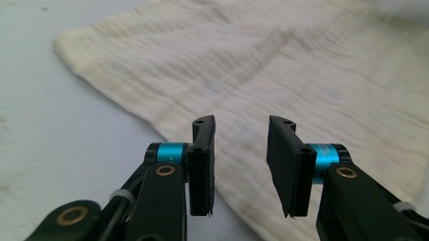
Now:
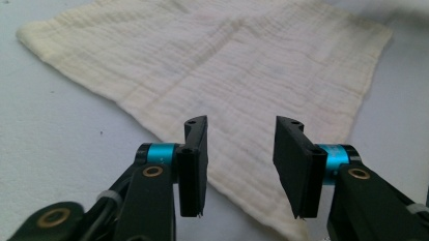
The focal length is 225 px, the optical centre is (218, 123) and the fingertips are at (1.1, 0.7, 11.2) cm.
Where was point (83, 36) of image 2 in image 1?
[118, 48]
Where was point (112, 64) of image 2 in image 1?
[147, 76]
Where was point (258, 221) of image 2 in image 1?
out of view
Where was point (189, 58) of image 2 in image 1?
[232, 76]
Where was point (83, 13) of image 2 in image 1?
[120, 22]
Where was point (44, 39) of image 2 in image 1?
[78, 50]
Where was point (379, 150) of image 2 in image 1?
out of view
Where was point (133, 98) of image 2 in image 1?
[169, 120]
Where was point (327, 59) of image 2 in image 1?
[392, 82]
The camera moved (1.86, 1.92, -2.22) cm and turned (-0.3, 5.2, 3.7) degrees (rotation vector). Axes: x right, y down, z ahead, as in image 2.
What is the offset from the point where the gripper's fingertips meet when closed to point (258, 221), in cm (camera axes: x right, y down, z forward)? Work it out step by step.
Match in image 1: out of view, so can't triangulate
Depth by eye ≈ 12.5 cm
Right of the camera = (x − centre x) × depth / focal length = (258 − 218) × 12.5 / 225 = 2.2 cm
Down from the camera = (y − centre y) × depth / focal length = (221 − 123) × 12.5 / 225 = 5.4 cm
Offset = (right, down, depth) − fingertips = (2.2, 5.4, 12.5) − (1.1, 0.7, 11.2) = (1.1, 4.7, 1.3) cm
Would closing now pinch that exact spot? no
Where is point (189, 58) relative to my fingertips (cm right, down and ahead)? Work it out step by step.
Match in image 1: (232, 76)
Lens distortion: small
With the camera's turn undone = (232, 76) rotated by (0.3, -5.2, -3.7) degrees = (208, 75)
Shift in x = 208 − 189 = 19 px
Pixels from centre = 208 − 218 = -10 px
Depth = (focal length × move right − pixels from centre × move ahead) / shift = (225 × 1.86 − (-10) × (-2.22)) / 19 = (418.5 − 22.2) / 19 = 396.3 / 19 = 20.9 cm
Right of the camera = (x − centre x) × depth / focal length = (189 − 218) × 20.9 / 225 = -2.7 cm
Down from the camera = (y − centre y) × depth / focal length = (58 − 123) × 20.9 / 225 = -6.0 cm
Offset = (right, down, depth) − fingertips = (-2.7, -6.0, 20.9) − (1.1, 0.7, 11.2) = (-3.8, -6.7, 9.7) cm
Would closing now pinch that exact spot? no
